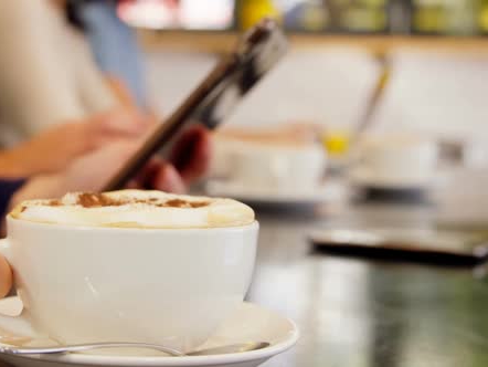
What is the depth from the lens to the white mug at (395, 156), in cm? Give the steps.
Edges: (357, 156), (437, 161)
Actual size across the line of sight ≈ 11.2 cm
Size in pixels = √((437 − 357)² + (161 − 156)²) = 80 px
Focal length ≈ 1490 px
Distance = focal length × actual size ÷ size in pixels = 1490 × 11.2 ÷ 80 = 208.6 cm
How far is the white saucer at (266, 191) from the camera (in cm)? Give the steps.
Edges: (205, 191), (348, 194)
Actual size across the line of sight ≈ 15.0 cm
Size in pixels = √((348 − 205)² + (194 − 191)²) = 143 px
Distance = focal length × actual size ÷ size in pixels = 1490 × 15.0 ÷ 143 = 156.3 cm
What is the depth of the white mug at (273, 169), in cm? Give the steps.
Edges: (231, 169), (326, 167)
Actual size across the line of sight ≈ 10.5 cm
Size in pixels = √((326 − 231)² + (169 − 167)²) = 95 px
Distance = focal length × actual size ÷ size in pixels = 1490 × 10.5 ÷ 95 = 164.7 cm
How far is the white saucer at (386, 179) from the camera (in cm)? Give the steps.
Edges: (349, 178), (434, 180)
Actual size across the line of sight ≈ 11.5 cm
Size in pixels = √((434 − 349)² + (180 − 178)²) = 85 px
Distance = focal length × actual size ÷ size in pixels = 1490 × 11.5 ÷ 85 = 201.6 cm
